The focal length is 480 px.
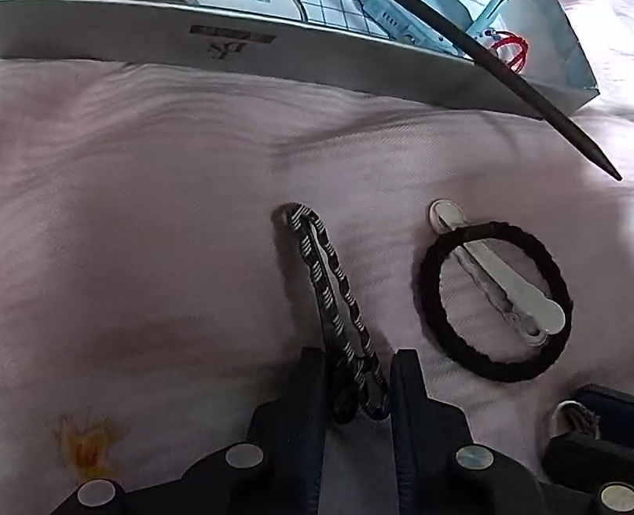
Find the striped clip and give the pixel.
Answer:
(331,297)

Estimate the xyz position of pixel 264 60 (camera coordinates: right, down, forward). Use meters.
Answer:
(-0.016, -0.058, 0.134)

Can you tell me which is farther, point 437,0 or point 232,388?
point 437,0

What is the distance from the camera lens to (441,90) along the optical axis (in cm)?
15.6

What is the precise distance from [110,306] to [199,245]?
0.085 feet

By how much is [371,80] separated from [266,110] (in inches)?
1.50

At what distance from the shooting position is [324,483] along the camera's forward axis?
0.337 ft

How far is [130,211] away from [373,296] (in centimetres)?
6.5

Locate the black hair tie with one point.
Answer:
(497, 301)

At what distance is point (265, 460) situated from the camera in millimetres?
78

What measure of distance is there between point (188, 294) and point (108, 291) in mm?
18

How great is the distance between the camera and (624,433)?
12.9 cm

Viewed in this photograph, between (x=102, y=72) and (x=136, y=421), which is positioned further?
(x=102, y=72)

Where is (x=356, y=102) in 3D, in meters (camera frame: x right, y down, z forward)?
(0.012, -0.050, 0.149)

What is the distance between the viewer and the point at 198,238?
0.113 m

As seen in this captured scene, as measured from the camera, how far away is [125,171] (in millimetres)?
111

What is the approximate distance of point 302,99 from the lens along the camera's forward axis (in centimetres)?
14.1

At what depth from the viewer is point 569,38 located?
194 mm

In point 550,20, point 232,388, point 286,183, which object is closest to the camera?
point 232,388
